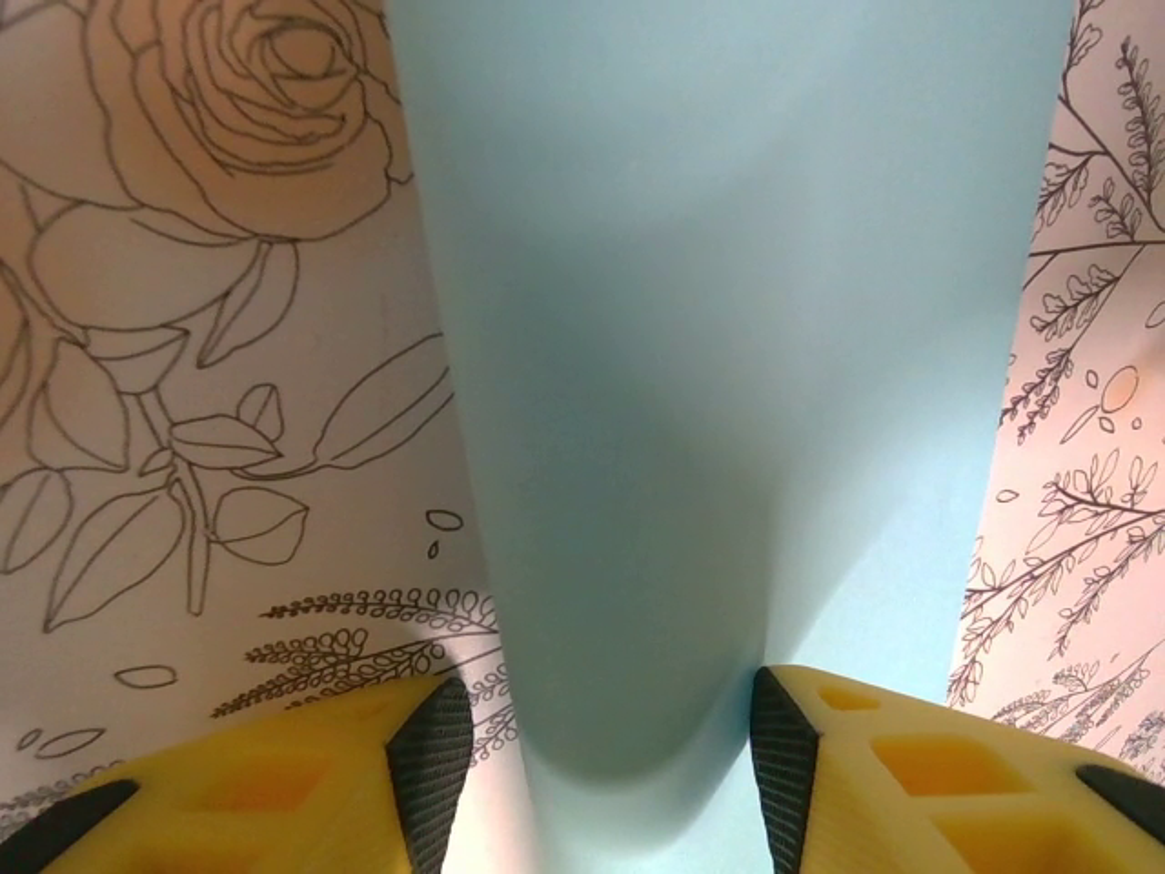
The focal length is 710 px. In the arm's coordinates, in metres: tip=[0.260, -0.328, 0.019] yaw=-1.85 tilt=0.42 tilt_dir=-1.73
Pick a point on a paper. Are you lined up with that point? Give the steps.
Paper: at (241, 532)
Spot straight below the gripper: (590, 679)
Gap right in the picture ≈ -0.038 m
Gap up in the picture ≈ 0.032 m
Picture right, in the arm's axes = (cos(yaw), sin(yaw)) = (cos(-1.85), sin(-1.85)) = (-0.276, -0.961)
Picture up, in the arm's axes = (-sin(yaw), cos(yaw)) = (0.961, -0.276)
Move = gap right * picture right + gap up * picture up = -0.038 * (-0.276, -0.961) + 0.032 * (0.961, -0.276) = (0.041, 0.028) m
Target = tip + move = (0.260, -0.328) + (0.041, 0.028) = (0.301, -0.300) m
Length of the move = sqrt(0.041^2 + 0.028^2) = 0.050 m
Lined up (within 0.02 m)? 0.050 >= 0.02, so no
